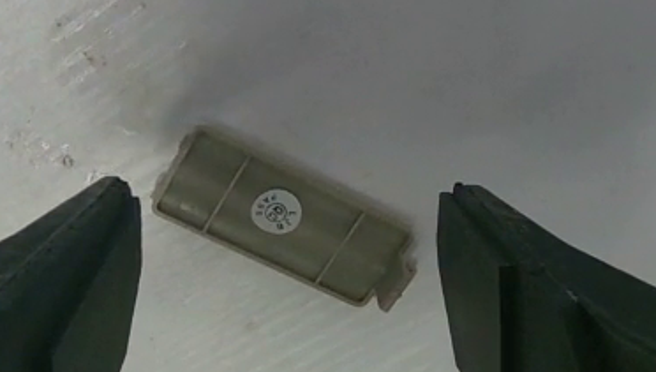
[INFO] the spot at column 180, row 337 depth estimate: 190 millimetres
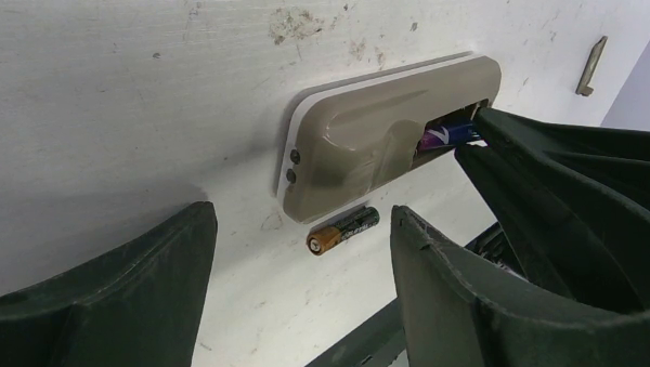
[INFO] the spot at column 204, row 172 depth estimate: 142 millimetres
